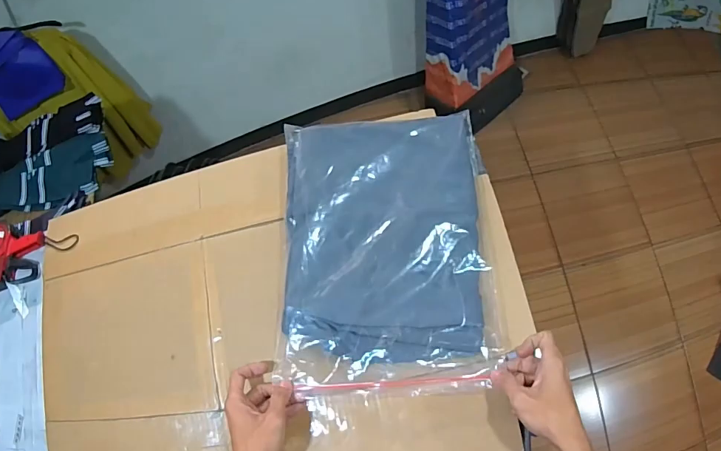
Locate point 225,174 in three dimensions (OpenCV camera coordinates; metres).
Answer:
(-0.216, -0.082, 0.699)

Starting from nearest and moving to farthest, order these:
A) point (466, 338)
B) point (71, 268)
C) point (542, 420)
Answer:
1. point (542, 420)
2. point (466, 338)
3. point (71, 268)

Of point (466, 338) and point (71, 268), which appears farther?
point (71, 268)

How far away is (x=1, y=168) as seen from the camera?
3.026 ft

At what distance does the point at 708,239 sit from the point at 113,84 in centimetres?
235.2

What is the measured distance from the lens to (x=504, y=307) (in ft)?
1.790

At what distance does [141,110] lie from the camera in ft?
5.245

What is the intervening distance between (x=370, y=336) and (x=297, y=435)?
0.164 metres

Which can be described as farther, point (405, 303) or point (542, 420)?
point (405, 303)

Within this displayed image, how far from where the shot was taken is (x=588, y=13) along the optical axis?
62.48 inches

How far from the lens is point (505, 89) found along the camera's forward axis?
1.722m

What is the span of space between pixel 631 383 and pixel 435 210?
1242 millimetres

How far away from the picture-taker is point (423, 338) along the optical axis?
0.529m

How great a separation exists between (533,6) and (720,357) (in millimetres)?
1579

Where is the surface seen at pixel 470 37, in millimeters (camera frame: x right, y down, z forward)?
(384, -668, 1475)

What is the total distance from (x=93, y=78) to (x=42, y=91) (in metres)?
0.194

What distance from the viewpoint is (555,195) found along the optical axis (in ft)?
5.271

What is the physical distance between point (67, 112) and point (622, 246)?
186.2 centimetres

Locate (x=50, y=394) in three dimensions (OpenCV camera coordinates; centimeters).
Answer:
(-54.0, 28.6, 60.8)

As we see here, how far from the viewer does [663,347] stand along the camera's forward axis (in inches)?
52.36

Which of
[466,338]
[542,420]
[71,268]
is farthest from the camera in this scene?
[71,268]

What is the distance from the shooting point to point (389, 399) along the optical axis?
1.718 feet
